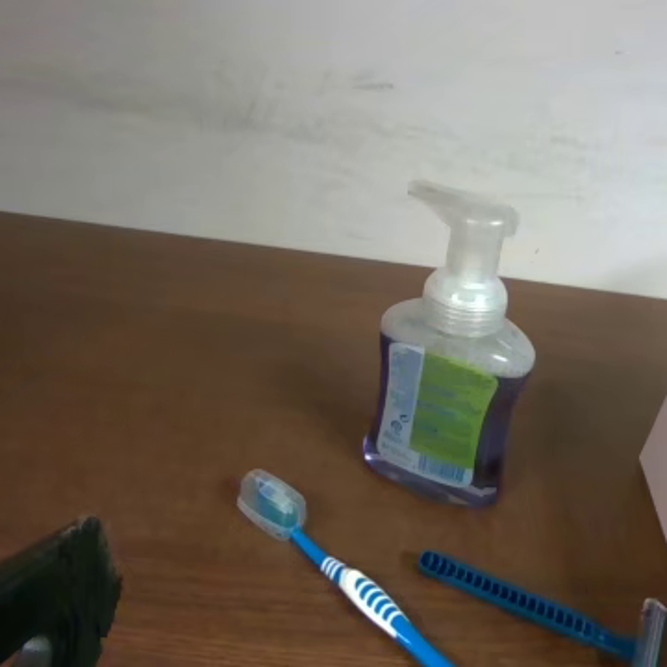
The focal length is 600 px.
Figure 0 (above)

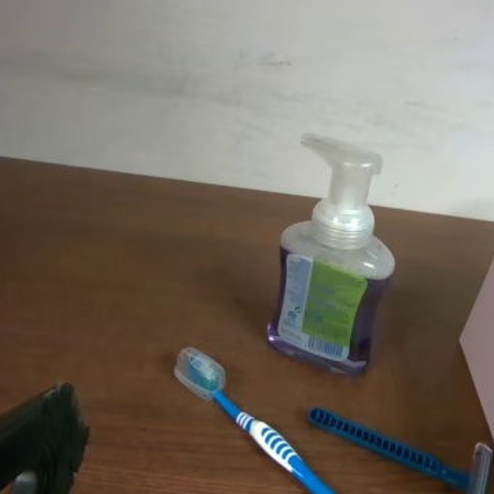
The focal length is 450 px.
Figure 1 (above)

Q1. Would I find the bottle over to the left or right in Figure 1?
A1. right

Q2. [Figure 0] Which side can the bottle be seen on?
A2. right

